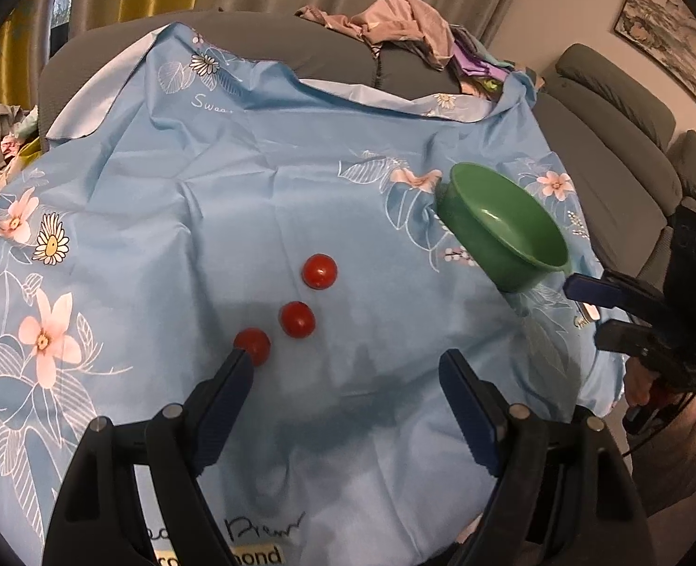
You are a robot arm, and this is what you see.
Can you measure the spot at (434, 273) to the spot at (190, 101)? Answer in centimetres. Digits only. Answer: 49.8
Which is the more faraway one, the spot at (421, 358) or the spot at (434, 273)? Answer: spot at (434, 273)
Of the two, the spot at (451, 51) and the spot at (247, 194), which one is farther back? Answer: spot at (451, 51)
